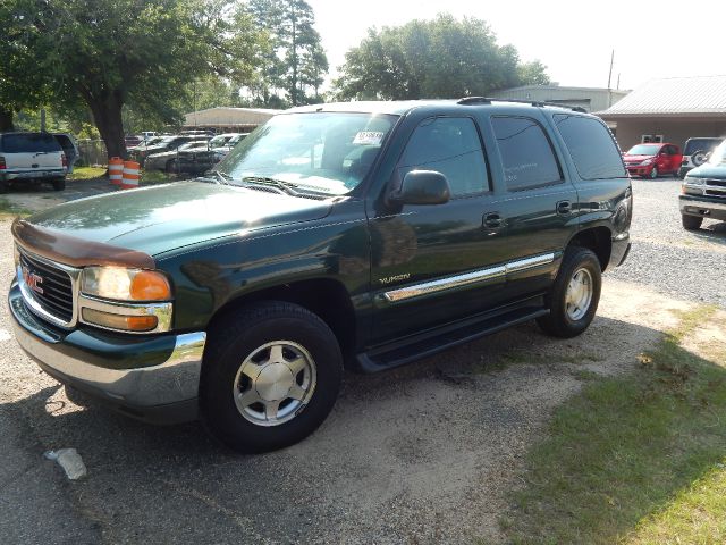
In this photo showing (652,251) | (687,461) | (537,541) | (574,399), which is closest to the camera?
(537,541)

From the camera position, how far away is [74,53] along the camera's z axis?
679 inches

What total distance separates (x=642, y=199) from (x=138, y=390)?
16841mm

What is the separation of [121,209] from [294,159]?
1.12 meters

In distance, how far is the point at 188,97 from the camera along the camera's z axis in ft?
75.6

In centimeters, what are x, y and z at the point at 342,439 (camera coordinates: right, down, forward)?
(-12, 95, 349)

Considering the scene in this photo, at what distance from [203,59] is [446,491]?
2046cm

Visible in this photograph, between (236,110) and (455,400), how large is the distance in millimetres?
57277

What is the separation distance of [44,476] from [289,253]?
1.61m

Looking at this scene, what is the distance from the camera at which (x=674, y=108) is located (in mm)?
31984

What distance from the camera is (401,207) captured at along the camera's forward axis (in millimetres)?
3562

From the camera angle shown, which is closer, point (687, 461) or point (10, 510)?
point (10, 510)

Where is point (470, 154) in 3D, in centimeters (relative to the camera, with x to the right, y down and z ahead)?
(72, -79, 412)

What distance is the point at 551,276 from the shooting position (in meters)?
4.89

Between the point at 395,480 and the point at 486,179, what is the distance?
2.10 metres

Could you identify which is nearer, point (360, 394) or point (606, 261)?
point (360, 394)

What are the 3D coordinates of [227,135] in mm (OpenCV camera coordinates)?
(-7273, -7333, 32875)

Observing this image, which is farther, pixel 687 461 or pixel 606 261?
pixel 606 261

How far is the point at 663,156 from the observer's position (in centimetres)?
2498

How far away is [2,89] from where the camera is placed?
18797 mm

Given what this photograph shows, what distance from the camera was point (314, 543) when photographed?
261cm

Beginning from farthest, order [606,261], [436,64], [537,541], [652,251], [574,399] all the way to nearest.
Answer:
[436,64], [652,251], [606,261], [574,399], [537,541]

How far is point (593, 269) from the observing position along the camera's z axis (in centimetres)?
532
